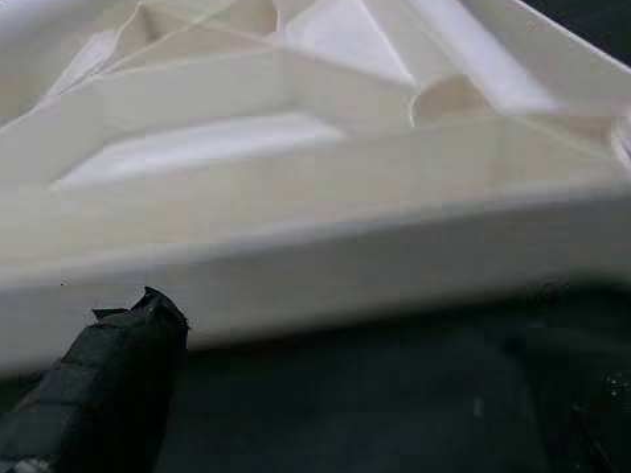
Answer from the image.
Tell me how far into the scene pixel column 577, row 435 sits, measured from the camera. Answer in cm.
7.6cm
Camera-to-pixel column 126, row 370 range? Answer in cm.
7.6cm
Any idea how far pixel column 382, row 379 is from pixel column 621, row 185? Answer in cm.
6.9cm
